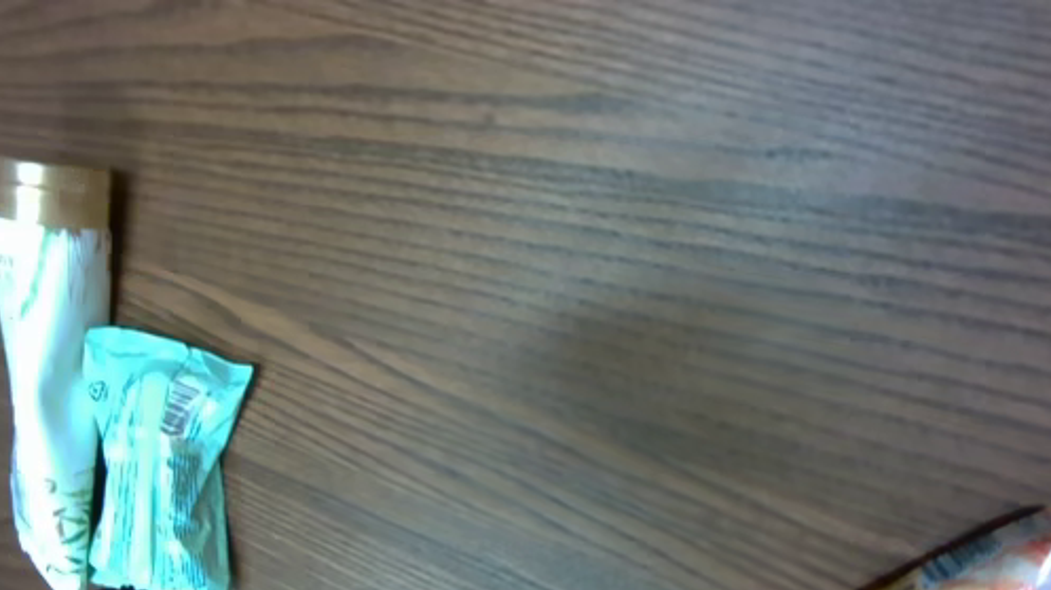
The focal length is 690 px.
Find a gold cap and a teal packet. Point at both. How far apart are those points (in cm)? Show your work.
Gold cap: pixel (51, 193), depth ≈ 28.3 cm
Teal packet: pixel (163, 388), depth ≈ 30.0 cm
Offset across the image ≈ 9.0 cm
Depth offset = 30.0 - 28.3 = 1.7 cm
Total distance = √(offset across the image² + depth offset²) = √(9.0² + 1.7²) = 9.2 cm
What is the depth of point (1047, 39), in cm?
20.6
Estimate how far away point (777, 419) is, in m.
0.25
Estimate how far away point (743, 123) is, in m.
0.23
